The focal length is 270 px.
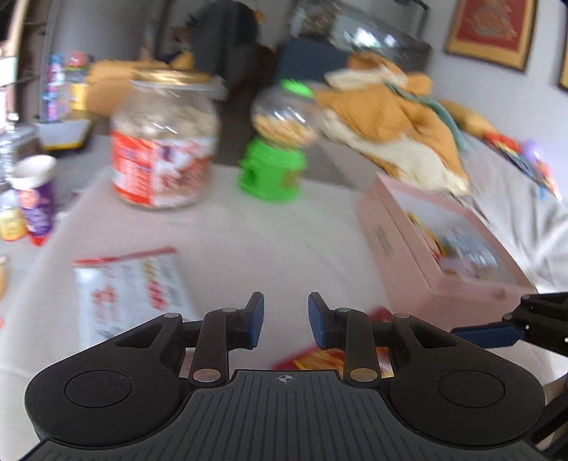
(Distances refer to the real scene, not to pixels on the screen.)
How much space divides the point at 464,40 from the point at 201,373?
6.550 ft

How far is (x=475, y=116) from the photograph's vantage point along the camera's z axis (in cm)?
93.7

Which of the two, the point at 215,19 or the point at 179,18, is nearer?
the point at 215,19

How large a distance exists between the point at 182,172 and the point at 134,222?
0.070 metres

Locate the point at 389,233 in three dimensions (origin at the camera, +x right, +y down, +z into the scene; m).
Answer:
(0.112, -0.002, 0.271)

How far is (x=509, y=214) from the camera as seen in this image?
750mm

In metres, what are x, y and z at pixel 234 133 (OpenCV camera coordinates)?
(-0.449, -0.899, 2.230)

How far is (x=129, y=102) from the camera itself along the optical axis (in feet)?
0.684

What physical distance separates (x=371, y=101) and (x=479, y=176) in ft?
1.858

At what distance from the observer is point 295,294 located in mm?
221

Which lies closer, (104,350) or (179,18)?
(104,350)

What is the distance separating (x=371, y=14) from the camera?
3.828 ft

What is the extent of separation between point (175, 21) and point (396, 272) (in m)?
5.877

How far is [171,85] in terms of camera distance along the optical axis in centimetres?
20.7

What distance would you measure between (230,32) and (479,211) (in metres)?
1.400

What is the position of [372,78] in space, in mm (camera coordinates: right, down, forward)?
(420, -749, 1064)

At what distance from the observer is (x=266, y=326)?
187mm

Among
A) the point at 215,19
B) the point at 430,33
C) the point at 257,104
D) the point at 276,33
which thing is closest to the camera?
the point at 257,104

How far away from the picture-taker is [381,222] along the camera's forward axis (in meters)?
0.293

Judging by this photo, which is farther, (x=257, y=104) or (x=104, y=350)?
(x=257, y=104)

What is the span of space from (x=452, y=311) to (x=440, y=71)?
1831mm

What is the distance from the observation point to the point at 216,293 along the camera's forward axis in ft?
0.650

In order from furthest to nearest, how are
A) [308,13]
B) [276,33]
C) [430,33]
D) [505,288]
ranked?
[276,33], [430,33], [308,13], [505,288]
